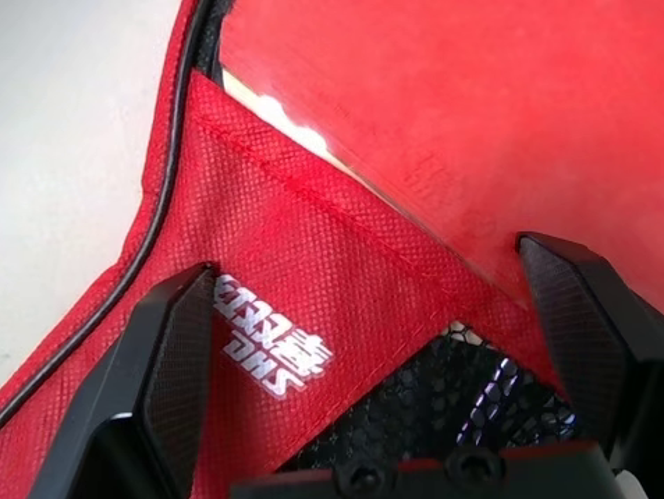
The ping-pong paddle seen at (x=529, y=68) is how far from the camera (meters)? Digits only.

0.137

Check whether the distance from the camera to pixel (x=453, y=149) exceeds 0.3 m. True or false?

false

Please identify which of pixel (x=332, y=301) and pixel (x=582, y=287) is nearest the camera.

pixel (x=582, y=287)

